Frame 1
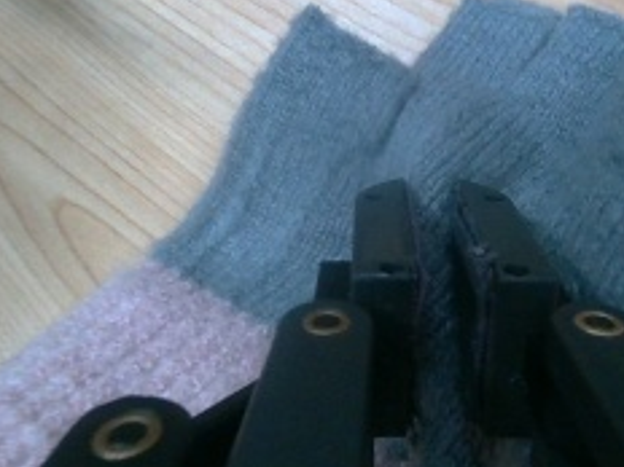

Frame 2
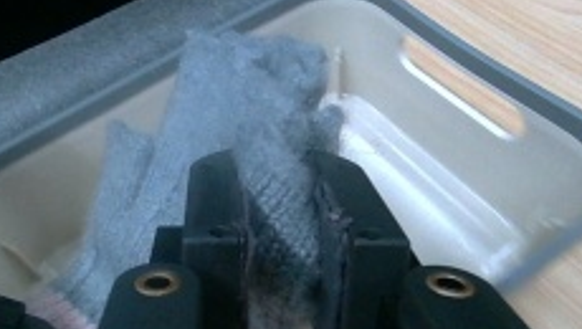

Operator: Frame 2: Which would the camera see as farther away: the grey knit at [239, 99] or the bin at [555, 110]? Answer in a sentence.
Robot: The more distant is the bin.
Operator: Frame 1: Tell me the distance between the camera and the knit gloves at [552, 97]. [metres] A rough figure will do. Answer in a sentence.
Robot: It's 0.11 m away.
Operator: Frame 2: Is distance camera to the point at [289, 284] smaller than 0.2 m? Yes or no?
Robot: Yes
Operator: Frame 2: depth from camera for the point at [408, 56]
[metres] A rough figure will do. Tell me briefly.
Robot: Roughly 0.33 m.
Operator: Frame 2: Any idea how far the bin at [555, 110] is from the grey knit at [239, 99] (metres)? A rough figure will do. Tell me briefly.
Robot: About 0.19 m.
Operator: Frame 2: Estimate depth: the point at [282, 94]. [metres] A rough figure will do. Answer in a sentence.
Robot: It's about 0.11 m away.
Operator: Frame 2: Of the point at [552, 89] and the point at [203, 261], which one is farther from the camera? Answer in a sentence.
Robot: I'd go with the point at [552, 89].
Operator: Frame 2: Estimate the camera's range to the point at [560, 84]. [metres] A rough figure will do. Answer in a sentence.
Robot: I'd say 0.38 m.
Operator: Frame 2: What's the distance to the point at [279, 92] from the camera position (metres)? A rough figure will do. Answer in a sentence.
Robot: It's about 0.11 m away.
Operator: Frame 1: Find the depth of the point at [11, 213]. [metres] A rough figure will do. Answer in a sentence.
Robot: Its depth is about 0.16 m.
